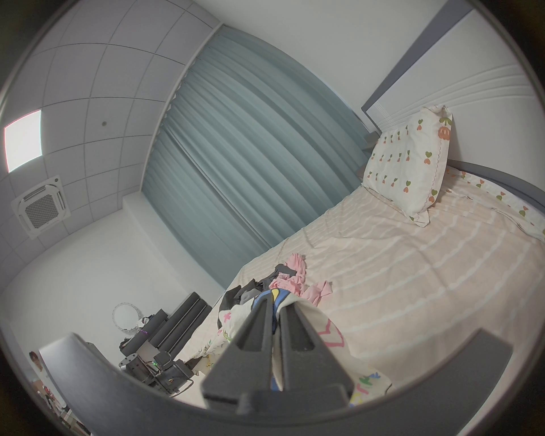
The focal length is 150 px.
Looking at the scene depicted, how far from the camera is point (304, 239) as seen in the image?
105.0 centimetres

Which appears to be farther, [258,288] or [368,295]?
[258,288]

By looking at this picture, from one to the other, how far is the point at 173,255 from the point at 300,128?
2891mm

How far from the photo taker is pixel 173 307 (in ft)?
7.099

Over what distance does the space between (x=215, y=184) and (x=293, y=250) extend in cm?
135.7

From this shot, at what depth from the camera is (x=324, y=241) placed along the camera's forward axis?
30.66 inches

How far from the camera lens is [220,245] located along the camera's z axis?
2246mm

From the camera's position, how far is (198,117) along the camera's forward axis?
151.7 cm

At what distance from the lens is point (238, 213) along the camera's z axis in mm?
1880

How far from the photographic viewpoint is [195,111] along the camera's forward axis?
149.9cm

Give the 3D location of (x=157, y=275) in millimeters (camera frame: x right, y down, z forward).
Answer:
(-2207, 1096, 2273)

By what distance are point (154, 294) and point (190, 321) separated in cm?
84.3

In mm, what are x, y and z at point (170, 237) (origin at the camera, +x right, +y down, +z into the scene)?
(-2018, 371, 2544)

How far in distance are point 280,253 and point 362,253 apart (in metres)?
0.785

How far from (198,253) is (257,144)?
2.175 m

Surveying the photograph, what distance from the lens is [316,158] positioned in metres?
1.346

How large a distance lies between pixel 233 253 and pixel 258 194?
42.17 inches

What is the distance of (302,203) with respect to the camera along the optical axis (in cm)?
156.6

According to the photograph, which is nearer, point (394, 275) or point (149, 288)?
point (394, 275)

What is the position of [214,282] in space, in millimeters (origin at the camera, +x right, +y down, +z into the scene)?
(-1152, 1292, 2696)

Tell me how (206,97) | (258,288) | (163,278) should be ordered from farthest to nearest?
1. (163,278)
2. (206,97)
3. (258,288)

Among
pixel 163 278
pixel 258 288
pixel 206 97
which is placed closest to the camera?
pixel 258 288

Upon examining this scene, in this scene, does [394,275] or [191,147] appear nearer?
[394,275]
